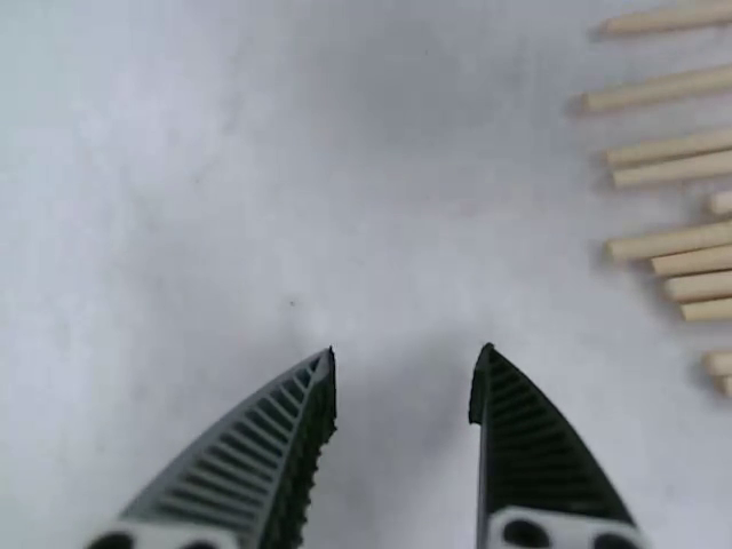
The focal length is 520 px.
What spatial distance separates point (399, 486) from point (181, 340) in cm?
7.4

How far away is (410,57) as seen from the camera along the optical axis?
0.139 m

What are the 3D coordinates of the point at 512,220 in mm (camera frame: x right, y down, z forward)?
(39, -12, 129)

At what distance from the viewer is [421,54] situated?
0.454 feet

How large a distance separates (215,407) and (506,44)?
125 mm

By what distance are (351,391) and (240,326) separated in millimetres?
37

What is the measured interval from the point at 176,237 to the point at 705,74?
14.2 cm

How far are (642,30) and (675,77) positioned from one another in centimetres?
1.4

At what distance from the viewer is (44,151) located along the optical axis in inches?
6.76

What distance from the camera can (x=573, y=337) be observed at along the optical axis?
0.123 meters

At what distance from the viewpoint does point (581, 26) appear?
127 millimetres

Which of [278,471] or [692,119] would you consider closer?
[278,471]

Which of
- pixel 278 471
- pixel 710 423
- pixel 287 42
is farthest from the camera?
pixel 287 42

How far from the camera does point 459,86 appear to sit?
0.443ft

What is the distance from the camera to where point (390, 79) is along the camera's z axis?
5.53 inches

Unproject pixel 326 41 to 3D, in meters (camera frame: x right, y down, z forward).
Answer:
(-0.008, -0.063, 0.146)

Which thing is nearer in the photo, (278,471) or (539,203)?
(278,471)

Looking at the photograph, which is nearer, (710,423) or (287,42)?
(710,423)

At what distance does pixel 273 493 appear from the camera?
0.276ft

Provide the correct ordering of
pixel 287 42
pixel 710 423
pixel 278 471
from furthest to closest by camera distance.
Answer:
pixel 287 42 > pixel 710 423 > pixel 278 471

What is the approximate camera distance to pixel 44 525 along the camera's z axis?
0.528ft

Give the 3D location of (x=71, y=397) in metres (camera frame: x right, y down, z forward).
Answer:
(-0.087, 0.040, 0.161)

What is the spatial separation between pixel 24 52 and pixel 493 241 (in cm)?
16.8
